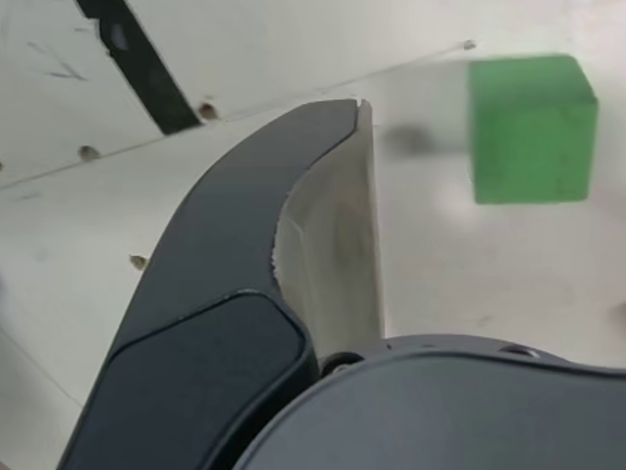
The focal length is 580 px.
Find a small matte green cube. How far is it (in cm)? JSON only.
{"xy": [536, 104], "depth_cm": 18.9}
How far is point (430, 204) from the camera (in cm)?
26.3
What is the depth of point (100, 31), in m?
0.231
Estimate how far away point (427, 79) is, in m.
0.229
